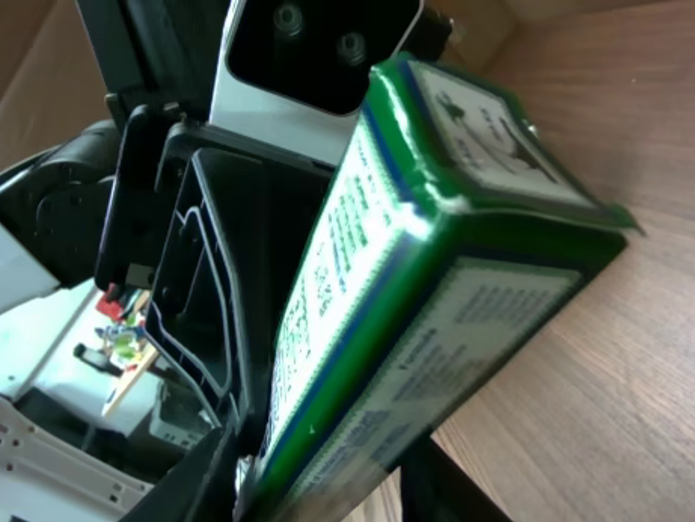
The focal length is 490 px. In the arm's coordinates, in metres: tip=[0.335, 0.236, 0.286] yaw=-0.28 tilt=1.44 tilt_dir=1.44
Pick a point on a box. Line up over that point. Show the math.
Box: pixel (445, 258)
Where the gripper would land: (316, 450)
Error right in the picture ≈ 0.050 m
Error up in the picture ≈ -0.015 m (measured parallel to the ground, though from here the point appears above the landing spot)
Picture right, in the arm's axes = (cos(yaw), sin(yaw)) = (cos(-0.28), sin(-0.28)) = (0.961, -0.276)
Picture up, in the arm's axes = (-sin(yaw), cos(yaw)) = (0.276, 0.961)
Move = error right × picture right + error up × picture up = 0.050 × (0.961, -0.276) + (-0.015) × (0.276, 0.961) = (0.044, -0.028) m
Target = tip + move = (0.335, 0.236) + (0.044, -0.028) = (0.379, 0.208) m
Distance to move = √(0.044² + (-0.028)²) = 0.052 m
Lined up before moving (within 0.02 m)? 0.052 ≥ 0.02, so no
